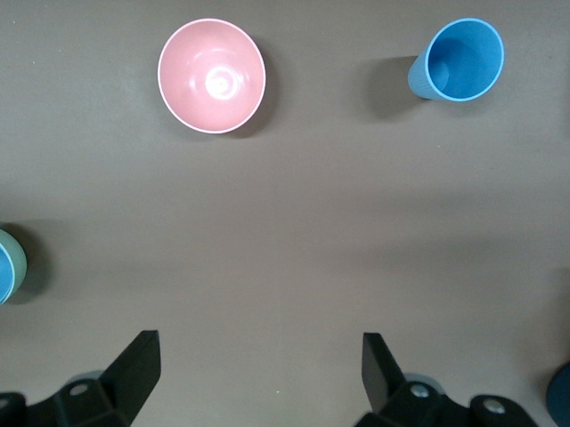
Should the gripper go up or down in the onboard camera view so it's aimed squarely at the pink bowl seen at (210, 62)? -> Up.
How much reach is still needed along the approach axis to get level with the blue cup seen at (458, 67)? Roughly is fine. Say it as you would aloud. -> Three hundred one millimetres.
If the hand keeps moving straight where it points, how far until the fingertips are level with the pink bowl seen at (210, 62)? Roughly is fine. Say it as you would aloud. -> Three hundred twenty-five millimetres.
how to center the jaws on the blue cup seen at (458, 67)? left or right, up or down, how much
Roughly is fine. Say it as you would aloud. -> Right two hundred thirty-four millimetres; up two hundred seventeen millimetres.
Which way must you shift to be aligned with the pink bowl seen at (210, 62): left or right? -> Left.
